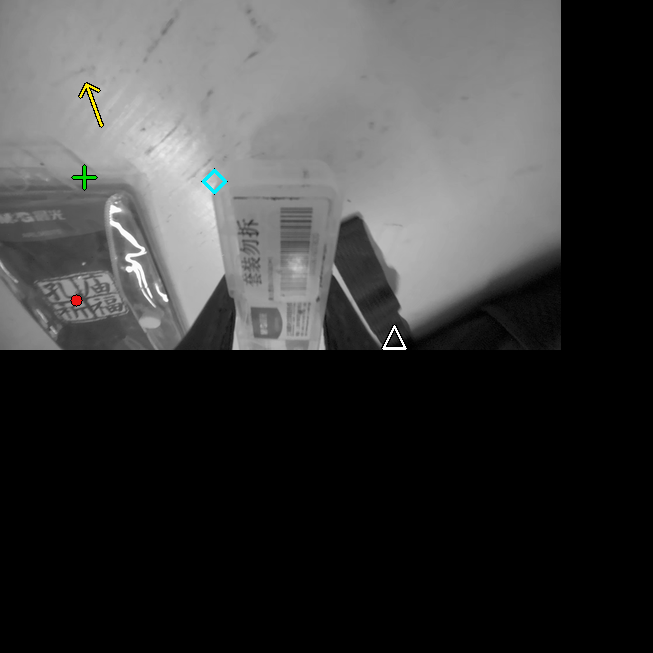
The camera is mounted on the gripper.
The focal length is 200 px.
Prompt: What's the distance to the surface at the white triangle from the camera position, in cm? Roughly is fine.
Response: Roughly 17cm from the viewpoint.

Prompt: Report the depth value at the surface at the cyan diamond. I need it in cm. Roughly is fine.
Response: Maybe 9cm.

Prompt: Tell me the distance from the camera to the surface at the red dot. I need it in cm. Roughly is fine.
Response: The surface at the red dot sits about 11cm away.

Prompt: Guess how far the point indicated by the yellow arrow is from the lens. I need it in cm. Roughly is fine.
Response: I'd estimate 7cm.

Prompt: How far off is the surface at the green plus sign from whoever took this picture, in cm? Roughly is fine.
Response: Roughly 9cm from the viewpoint.

